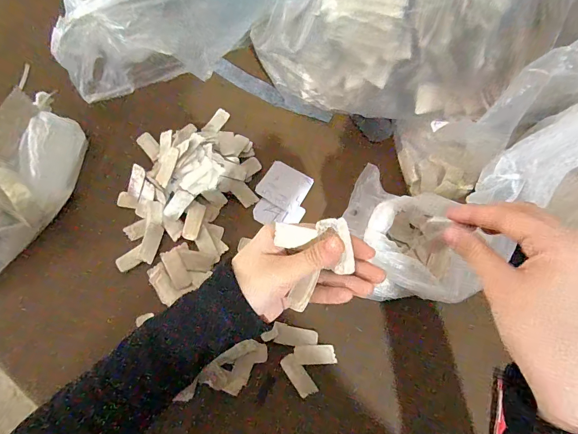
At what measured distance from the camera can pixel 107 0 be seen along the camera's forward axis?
0.303 metres

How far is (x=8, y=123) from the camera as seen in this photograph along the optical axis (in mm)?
367

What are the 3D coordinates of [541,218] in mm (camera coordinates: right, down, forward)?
(159, 1, 217)

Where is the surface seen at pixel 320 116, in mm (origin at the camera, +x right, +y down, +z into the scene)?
(38, -122, 424)

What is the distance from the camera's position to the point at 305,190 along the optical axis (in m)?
0.397

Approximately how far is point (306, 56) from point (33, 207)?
0.322 metres

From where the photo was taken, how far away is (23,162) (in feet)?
1.197

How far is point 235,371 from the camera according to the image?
1.098ft

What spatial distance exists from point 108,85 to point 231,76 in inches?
5.77

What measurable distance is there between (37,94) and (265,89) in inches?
9.98

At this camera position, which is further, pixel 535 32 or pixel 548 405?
pixel 535 32

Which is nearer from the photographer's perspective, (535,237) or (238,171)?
(535,237)

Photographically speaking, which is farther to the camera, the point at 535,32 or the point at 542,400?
the point at 535,32

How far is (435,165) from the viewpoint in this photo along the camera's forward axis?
373mm

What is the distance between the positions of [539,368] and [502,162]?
6.35 inches

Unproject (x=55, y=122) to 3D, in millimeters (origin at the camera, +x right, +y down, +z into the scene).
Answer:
(-250, -101, 373)

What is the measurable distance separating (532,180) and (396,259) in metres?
0.120

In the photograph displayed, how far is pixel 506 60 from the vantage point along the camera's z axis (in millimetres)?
301

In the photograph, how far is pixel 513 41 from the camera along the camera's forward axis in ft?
0.959

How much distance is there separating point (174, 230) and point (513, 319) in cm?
31.6

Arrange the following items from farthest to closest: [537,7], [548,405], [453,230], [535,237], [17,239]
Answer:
[17,239], [537,7], [453,230], [535,237], [548,405]

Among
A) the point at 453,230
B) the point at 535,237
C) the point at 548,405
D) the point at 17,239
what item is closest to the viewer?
the point at 548,405

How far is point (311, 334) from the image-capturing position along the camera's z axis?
1.139 feet
